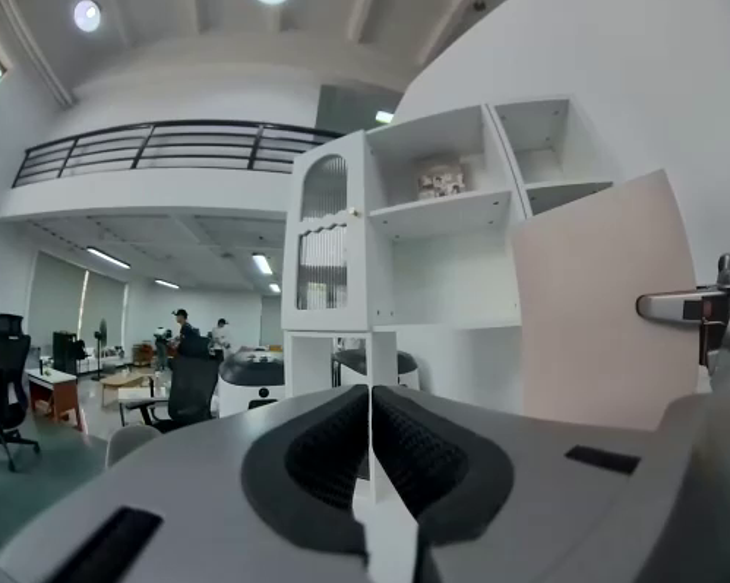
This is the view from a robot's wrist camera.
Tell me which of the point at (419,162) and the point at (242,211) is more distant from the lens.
point at (242,211)
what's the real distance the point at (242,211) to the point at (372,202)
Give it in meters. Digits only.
1.903
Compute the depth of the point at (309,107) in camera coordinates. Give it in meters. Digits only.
2.669
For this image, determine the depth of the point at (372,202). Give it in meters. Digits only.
0.634
